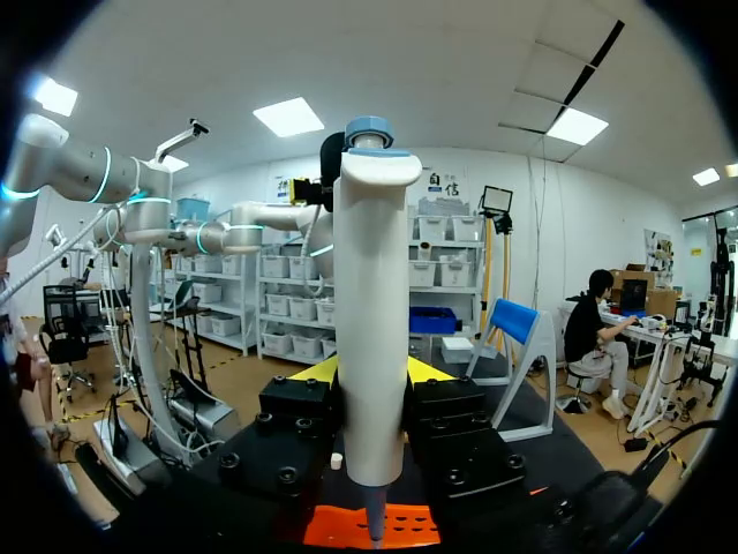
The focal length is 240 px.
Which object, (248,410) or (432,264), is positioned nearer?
(248,410)

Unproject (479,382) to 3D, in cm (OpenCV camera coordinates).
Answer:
(31.5, 33.8, 62.5)

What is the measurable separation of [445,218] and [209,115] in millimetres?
2726

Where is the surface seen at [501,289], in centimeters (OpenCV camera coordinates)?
(143.3, 21.6, 247.7)

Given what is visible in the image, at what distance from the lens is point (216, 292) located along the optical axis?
9.575ft

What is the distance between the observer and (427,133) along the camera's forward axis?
7.797 ft

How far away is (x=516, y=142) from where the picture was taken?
2.21 meters

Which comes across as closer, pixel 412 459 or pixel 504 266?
pixel 412 459

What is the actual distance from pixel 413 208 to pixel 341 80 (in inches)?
55.80

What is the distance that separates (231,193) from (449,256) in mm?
3341

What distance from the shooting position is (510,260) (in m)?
2.50

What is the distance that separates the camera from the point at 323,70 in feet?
4.70

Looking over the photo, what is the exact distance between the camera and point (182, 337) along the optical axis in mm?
2675

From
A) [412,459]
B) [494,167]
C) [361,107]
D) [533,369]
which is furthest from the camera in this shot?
[494,167]

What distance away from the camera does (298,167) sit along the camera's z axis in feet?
9.93

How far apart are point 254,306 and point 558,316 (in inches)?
152.33

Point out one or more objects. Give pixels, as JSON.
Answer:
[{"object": "white pipette", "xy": [370, 300]}]

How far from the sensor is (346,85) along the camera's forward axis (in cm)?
164.7
